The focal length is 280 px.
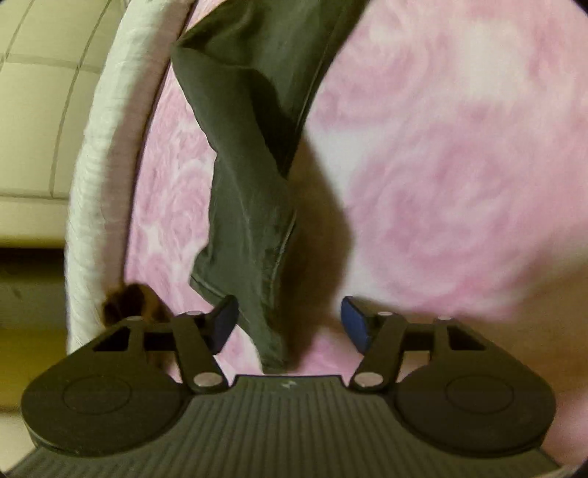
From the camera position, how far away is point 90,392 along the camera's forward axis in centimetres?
4.6

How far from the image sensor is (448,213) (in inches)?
4.67

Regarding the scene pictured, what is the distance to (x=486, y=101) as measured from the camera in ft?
0.331

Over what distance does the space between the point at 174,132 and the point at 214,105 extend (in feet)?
0.647

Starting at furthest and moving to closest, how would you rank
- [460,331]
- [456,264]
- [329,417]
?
1. [456,264]
2. [460,331]
3. [329,417]

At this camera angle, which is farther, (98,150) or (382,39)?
(98,150)

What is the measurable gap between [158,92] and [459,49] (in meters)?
0.471

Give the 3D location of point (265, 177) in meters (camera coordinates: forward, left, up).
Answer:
(0.151, 0.013, 0.033)

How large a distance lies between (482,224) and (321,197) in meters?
0.097

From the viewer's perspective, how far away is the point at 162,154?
355mm

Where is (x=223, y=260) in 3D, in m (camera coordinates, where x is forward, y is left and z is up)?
(0.211, 0.052, -0.020)

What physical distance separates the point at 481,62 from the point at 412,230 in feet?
0.346

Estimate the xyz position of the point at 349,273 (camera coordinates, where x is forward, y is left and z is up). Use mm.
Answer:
(155, -35, -22)

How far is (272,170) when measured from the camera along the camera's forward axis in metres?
0.153

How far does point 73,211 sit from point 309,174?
487 millimetres

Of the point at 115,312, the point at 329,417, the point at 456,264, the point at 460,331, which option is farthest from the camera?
the point at 115,312

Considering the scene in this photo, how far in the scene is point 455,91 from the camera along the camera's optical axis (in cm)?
11.1

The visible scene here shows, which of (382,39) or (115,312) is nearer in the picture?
(382,39)

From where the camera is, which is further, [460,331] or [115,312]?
[115,312]

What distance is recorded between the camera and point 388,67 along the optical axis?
0.137 metres

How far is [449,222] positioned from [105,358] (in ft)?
0.493

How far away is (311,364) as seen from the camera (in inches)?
6.68

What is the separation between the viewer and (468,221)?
0.367 ft
